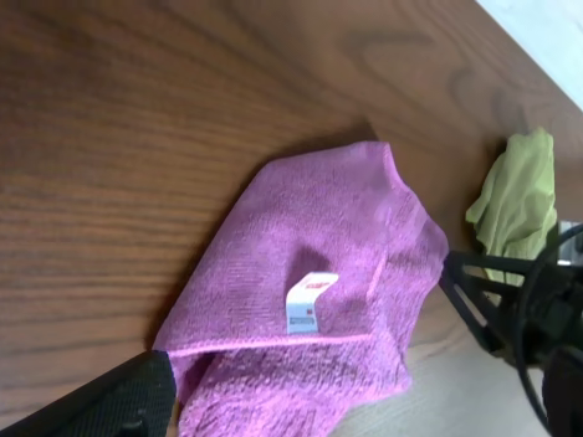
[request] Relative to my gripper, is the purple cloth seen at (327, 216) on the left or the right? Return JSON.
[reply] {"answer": "left"}
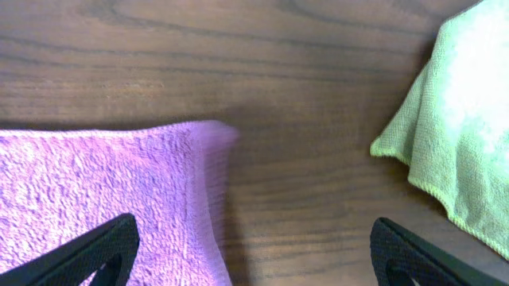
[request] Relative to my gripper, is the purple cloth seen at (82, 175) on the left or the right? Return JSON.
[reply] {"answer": "left"}
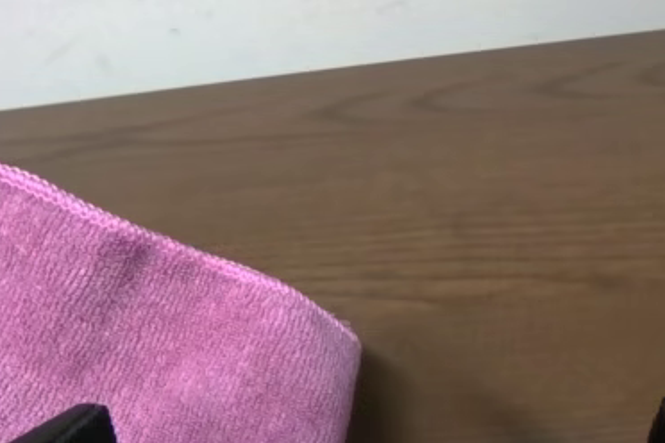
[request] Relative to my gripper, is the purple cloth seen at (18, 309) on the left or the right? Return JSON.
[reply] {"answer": "left"}
